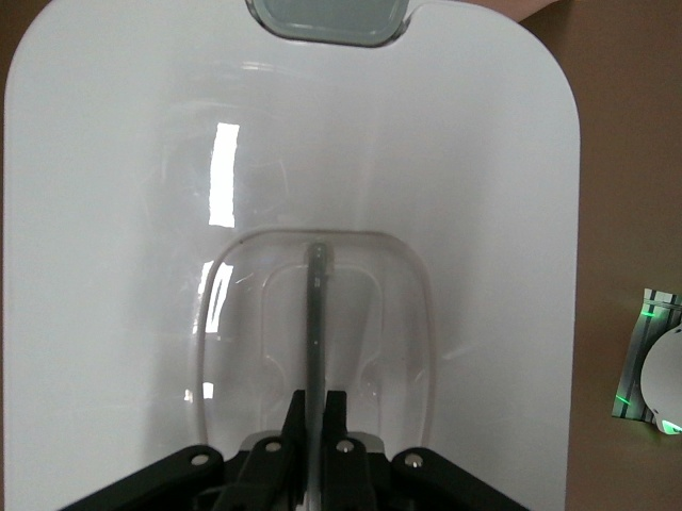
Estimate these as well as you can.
Query: Checking: how far is the handle at (319, 310) from my camera right now?
a) 4.3 inches b) 6.7 inches c) 10.3 inches d) 2.8 inches
Result: b
Query: Need depth of the white lid at (128, 266) from the camera.
a) 14.6 inches b) 6.7 inches
Result: b
Query: How far does the grey clip at (325, 18) lie from the point of view of this shot?
a) 0.8 inches b) 1.6 inches c) 6.8 inches d) 3.3 inches
Result: c
Query: Tell me which of the spot at (257, 435) and the spot at (379, 338) is more distant from the lens.
a) the spot at (257, 435) b) the spot at (379, 338)
Result: b
Query: Please report the distance between the lens and the spot at (177, 419).
a) 7.0 inches b) 14.9 inches
Result: a
Query: Quick check: how far is the white lid at (128, 266) from the handle at (319, 310)?
a) 6.0 inches b) 0.9 inches c) 1.7 inches d) 3.2 inches
Result: d
Query: I want to know how far the spot at (379, 338) is from the spot at (405, 408).
a) 1.4 inches b) 0.6 inches
Result: a
